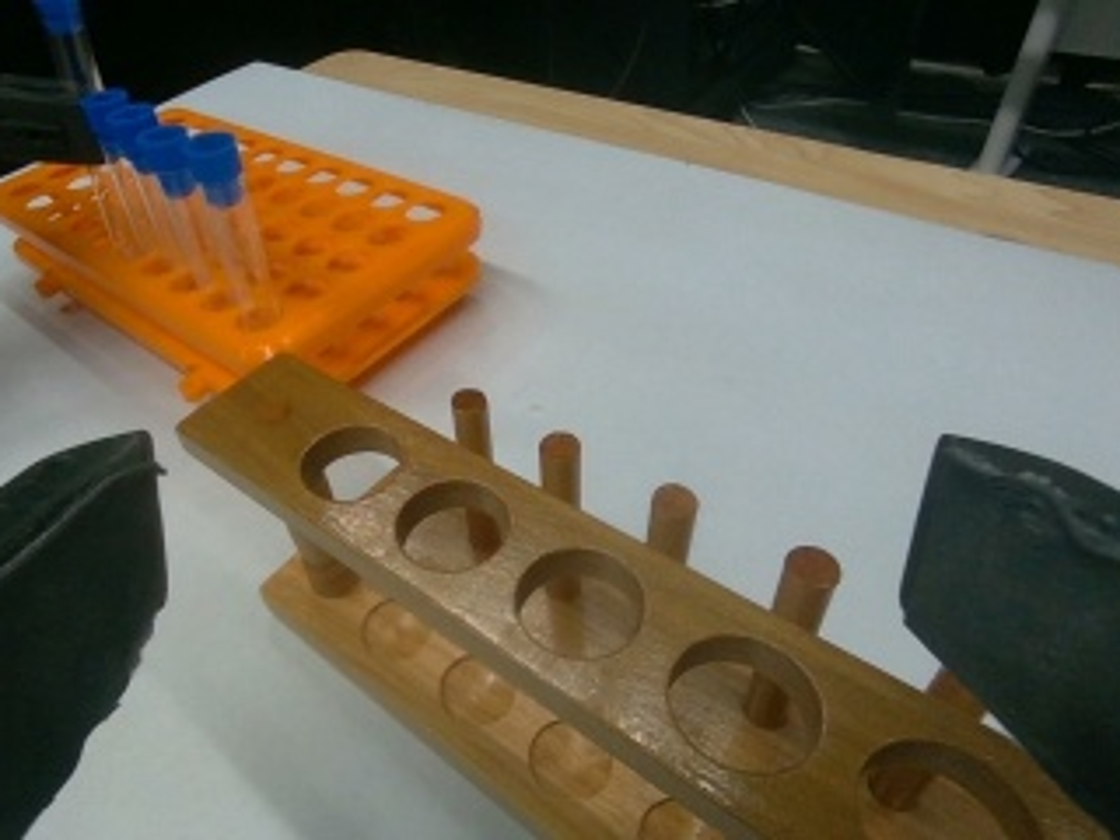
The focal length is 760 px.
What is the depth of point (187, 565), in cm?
26.1
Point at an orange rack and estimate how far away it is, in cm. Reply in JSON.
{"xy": [369, 236], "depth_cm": 31.3}
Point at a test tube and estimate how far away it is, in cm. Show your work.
Pixel: (225, 218)
Edges: (202, 133), (254, 326)
Span in the image = √((254 − 202)² + (326 − 133)²) = 200 px
True span ≈ 6.6 cm
Depth = focal length × true span / span in the image = 760 × 6.6 / 200 = 25.1 cm
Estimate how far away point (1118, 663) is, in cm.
6.3
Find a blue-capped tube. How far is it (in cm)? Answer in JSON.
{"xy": [162, 141], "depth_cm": 24.3}
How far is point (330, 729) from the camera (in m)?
0.213
